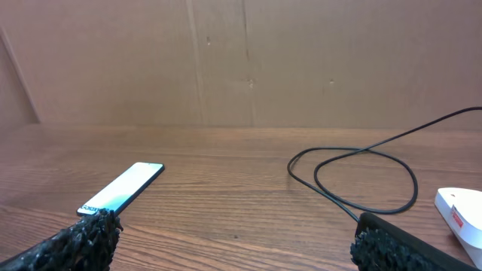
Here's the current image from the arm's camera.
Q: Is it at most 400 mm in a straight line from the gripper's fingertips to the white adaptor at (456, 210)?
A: yes
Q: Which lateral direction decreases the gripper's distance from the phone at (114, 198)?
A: left
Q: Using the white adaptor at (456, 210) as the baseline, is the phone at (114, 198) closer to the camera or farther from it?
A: farther
